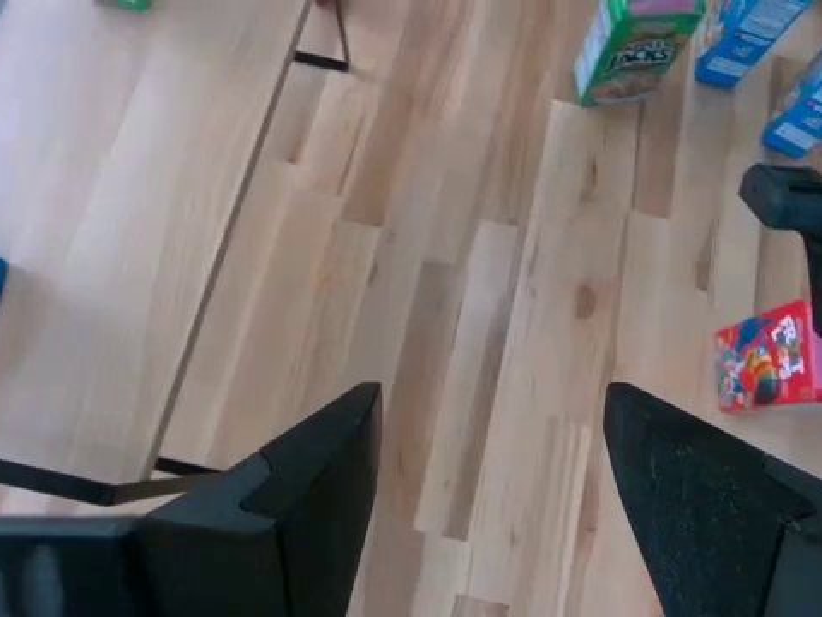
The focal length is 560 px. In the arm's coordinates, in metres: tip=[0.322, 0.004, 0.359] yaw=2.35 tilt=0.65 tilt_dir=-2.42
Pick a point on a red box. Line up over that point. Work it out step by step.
Red box: at (783, 367)
Spot straight below the gripper: (448, 465)
Offset right in the image: about 0.245 m
Offset up in the image: about 0.066 m
Image right, in the arm's axes = (cos(yaw), sin(yaw)) = (cos(2.35), sin(2.35)) = (-0.703, 0.711)
Image up, in the arm's axes = (-sin(yaw), cos(yaw)) = (-0.711, -0.703)
Move = offset right * image right + offset up * image up = 0.245 * (-0.703, 0.711) + 0.066 * (-0.711, -0.703) = (-0.219, 0.128) m
New position = tip + move = (0.322, 0.004) + (-0.219, 0.128) = (0.103, 0.132) m
Distance to move = sqrt((-0.219)^2 + 0.128^2) = 0.254 m
Lined up before moving (within 0.02 m)? 0.254 >= 0.02, so no
